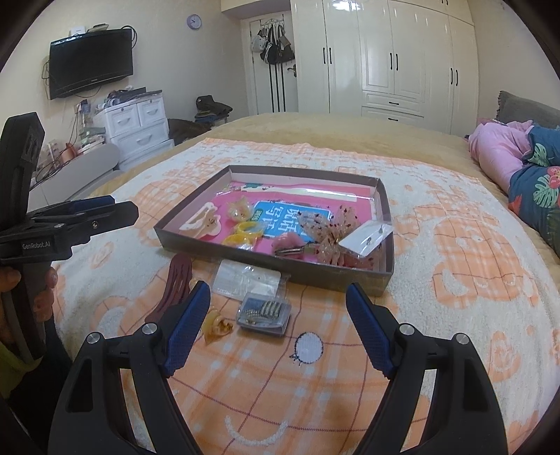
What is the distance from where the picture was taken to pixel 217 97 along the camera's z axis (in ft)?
7.85

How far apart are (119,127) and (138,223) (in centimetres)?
130.0

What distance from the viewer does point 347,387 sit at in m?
0.13

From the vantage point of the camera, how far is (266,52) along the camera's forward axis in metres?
2.38

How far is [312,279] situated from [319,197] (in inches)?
7.50

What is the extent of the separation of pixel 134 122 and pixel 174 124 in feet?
1.36

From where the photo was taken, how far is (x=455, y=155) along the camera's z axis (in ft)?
2.25

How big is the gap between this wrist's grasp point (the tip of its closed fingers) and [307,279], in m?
0.10

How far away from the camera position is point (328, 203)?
35.3cm

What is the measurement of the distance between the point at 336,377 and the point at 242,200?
0.26 meters

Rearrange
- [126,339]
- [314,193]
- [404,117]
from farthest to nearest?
1. [404,117]
2. [314,193]
3. [126,339]

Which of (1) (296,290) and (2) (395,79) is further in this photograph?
(2) (395,79)

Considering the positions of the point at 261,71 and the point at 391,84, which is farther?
the point at 261,71

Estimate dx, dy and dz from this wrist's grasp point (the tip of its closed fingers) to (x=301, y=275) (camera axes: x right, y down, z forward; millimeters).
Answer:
(23, 10, 87)

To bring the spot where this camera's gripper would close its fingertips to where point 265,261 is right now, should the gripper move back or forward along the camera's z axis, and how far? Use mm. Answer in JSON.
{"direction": "forward", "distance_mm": 91}

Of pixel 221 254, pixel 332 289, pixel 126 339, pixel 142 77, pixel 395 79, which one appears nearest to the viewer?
pixel 126 339

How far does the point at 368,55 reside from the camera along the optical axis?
1.71m

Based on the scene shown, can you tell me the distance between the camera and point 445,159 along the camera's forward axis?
60.6cm

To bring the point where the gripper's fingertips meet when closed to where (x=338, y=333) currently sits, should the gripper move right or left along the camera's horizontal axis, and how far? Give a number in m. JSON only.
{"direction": "right", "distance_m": 0.054}

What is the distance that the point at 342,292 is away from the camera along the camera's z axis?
8.38 inches

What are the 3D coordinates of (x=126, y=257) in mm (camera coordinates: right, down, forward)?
(-230, 41, 266)

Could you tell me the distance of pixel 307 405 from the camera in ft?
0.39

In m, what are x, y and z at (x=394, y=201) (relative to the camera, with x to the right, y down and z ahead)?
(0.208, -0.050, 0.342)

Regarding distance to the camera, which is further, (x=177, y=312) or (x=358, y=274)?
(x=358, y=274)

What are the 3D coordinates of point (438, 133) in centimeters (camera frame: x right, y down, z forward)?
(116.0, -69.9, 111.8)

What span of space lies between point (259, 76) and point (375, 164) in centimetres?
322.1

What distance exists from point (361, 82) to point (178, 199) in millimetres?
2577
